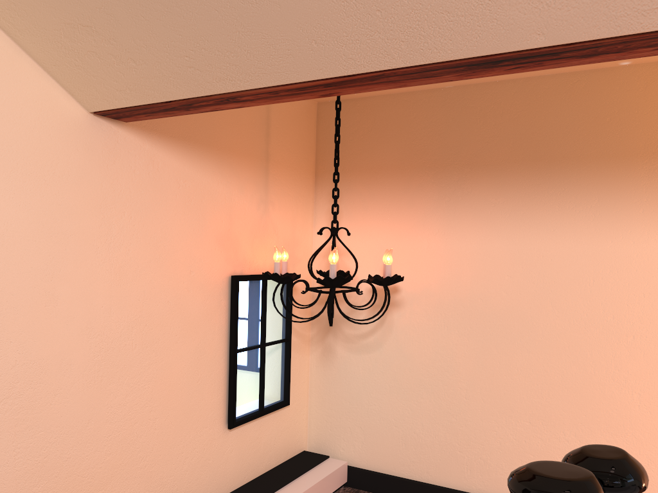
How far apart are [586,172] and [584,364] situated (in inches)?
30.6

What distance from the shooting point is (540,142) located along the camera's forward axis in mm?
2372

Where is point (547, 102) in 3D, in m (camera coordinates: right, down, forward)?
(0.91, -0.69, 2.37)

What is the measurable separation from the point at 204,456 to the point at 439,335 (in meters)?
1.14

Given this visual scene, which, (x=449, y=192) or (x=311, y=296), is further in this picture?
(x=311, y=296)

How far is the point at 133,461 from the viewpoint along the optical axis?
1.94m

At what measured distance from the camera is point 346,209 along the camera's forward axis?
9.20 feet

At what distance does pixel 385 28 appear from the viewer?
3.81ft

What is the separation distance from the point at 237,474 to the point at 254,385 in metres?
0.38

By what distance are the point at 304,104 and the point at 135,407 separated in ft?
5.36

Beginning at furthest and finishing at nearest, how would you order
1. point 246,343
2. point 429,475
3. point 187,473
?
point 429,475, point 246,343, point 187,473

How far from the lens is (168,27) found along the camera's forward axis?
132cm

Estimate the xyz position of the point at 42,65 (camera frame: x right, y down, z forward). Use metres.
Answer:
(-0.79, -0.56, 1.57)

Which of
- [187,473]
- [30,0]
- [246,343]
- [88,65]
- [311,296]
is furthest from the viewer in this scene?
[311,296]

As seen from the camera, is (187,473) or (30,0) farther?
(187,473)

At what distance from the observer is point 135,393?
1917 mm

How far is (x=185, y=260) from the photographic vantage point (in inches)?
82.3

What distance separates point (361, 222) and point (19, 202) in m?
1.58

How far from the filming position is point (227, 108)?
5.30 ft

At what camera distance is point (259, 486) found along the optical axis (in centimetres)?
249

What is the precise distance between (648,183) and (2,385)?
2.28m

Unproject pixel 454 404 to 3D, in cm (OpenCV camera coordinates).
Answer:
(57, 61, 257)
